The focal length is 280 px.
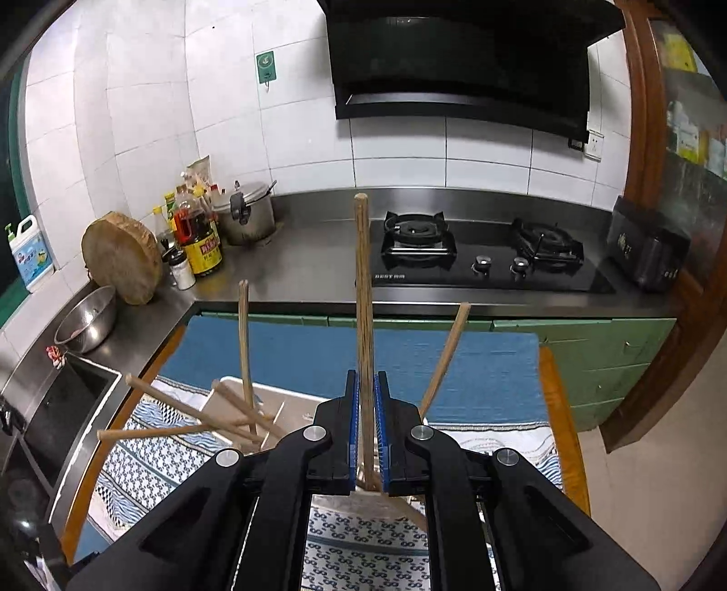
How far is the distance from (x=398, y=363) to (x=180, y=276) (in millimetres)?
689

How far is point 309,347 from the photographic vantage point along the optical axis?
46.3 centimetres

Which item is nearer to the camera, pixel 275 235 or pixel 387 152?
pixel 387 152

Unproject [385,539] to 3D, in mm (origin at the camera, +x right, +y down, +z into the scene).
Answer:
(24, 246, 224)

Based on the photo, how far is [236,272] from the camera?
773mm

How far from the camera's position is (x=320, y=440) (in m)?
0.075

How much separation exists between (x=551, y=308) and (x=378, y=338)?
1.420ft

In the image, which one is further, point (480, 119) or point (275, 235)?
point (275, 235)

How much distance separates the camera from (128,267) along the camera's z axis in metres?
0.590

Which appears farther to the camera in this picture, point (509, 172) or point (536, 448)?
point (509, 172)

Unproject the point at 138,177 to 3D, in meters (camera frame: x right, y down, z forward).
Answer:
(-0.738, -0.436, 0.624)

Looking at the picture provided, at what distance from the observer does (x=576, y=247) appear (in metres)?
0.661

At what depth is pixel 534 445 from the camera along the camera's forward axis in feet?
0.923

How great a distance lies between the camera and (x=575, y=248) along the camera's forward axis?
0.667 m

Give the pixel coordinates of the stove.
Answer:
(482, 254)

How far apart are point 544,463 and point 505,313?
0.379 metres

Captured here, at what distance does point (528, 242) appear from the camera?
73.4 cm

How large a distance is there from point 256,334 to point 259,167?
77.4cm
